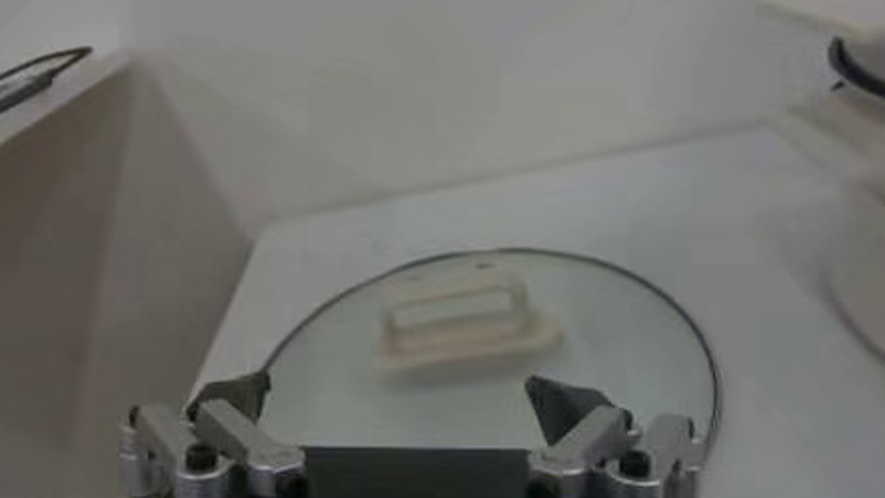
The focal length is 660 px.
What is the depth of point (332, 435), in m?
0.38
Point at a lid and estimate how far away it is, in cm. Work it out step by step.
Pixel: (400, 371)
Edge pixels: (280, 349), (708, 349)
Size in the image = 708 - 280 = 428 px
Physical size ~ 27.3 cm
Depth = focal length * physical size / size in the image = 660 * 27.3 / 428 = 42.1 cm
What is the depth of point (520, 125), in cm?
62.0
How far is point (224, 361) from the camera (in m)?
0.48
